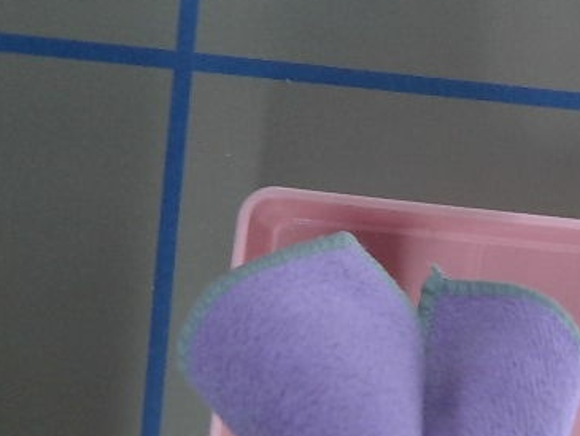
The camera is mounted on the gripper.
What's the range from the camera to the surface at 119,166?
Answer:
Around 411 millimeters.
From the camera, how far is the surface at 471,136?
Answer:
Somewhere near 407 millimeters.
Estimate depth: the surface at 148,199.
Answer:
Depth: 410 millimeters.
